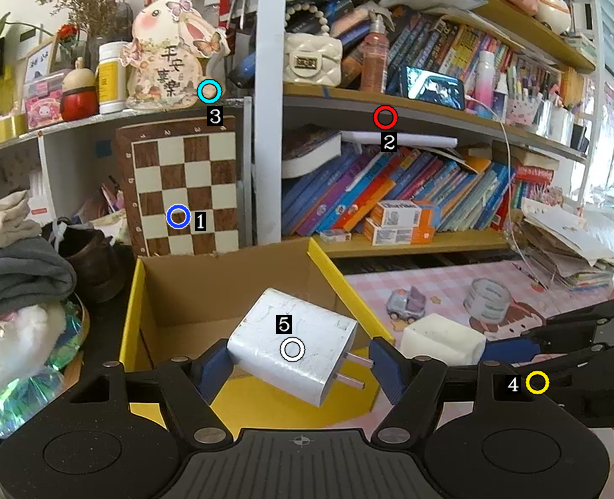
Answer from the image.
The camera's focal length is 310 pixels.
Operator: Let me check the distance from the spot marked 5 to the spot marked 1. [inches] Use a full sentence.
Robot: The actual distance between the spot marked 5 and the spot marked 1 is close to 11.8 inches.
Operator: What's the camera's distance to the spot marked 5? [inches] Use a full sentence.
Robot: From the viewpoint of this photo, the spot marked 5 is 5.1 inches away.
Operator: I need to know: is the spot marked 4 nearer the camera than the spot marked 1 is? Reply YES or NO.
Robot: YES
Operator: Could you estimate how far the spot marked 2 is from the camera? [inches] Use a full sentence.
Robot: Along the camera's viewing axis, the spot marked 2 is 27.8 inches out.
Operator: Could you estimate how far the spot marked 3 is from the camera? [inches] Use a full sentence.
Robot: In this image, the depth of the spot marked 3 is roughly 15.1 inches.
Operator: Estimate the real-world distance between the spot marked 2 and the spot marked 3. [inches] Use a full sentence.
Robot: As the crow flies, the spot marked 2 to the spot marked 3 is 18.5 inches.
